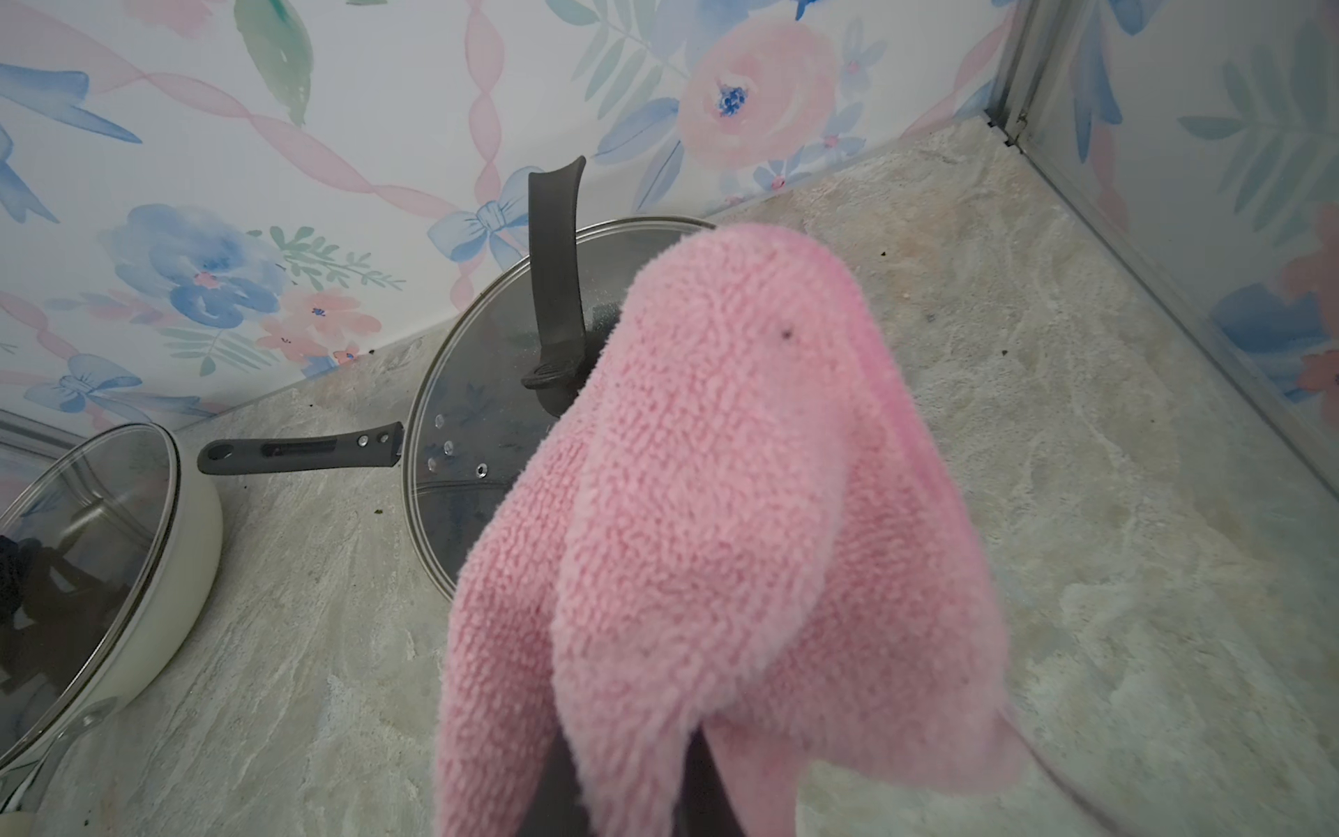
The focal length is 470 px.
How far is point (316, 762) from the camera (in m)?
0.374
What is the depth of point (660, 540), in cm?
7.3
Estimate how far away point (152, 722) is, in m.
0.440
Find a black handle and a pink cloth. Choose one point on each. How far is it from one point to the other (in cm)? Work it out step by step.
Black handle: pixel (365, 448), depth ≈ 38.0 cm
Pink cloth: pixel (727, 570), depth ≈ 7.1 cm
Offset across the image ≈ 23.6 cm
Depth offset = 38.0 - 7.1 = 30.9 cm
Distance = √(offset across the image² + depth offset²) = √(23.6² + 30.9²) = 38.9 cm
